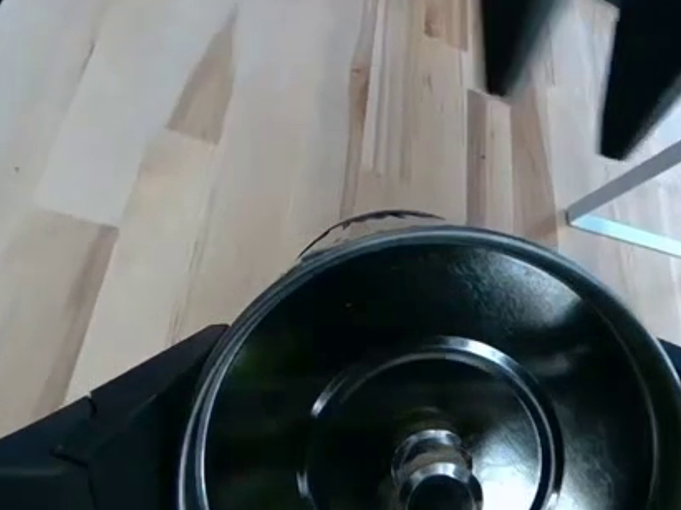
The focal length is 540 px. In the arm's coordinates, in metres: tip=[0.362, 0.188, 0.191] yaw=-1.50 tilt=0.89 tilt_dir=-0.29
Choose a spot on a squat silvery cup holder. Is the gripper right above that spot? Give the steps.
Squat silvery cup holder: pixel (441, 393)
Spot straight below the gripper: (428, 344)
Offset right in the image ≈ -0.012 m, ignoring height (the point only appears right of the landing spot because of the viewpoint)
Offset up in the image ≈ -0.016 m
Image right, in the arm's axes = (cos(yaw), sin(yaw)) = (cos(-1.50), sin(-1.50)) = (0.071, -0.997)
Image up, in the arm's axes = (-sin(yaw), cos(yaw)) = (0.997, 0.071)
Move = offset right × image right + offset up × image up = -0.012 × (0.071, -0.997) + (-0.016) × (0.997, 0.071) = (-0.017, 0.011) m
New position = tip + move = (0.362, 0.188) + (-0.017, 0.011) = (0.345, 0.199) m
Distance to move = √((-0.017)² + 0.011²) = 0.02025 m
Lined up (within 0.02 m)? 0.02025 ≥ 0.02, so no
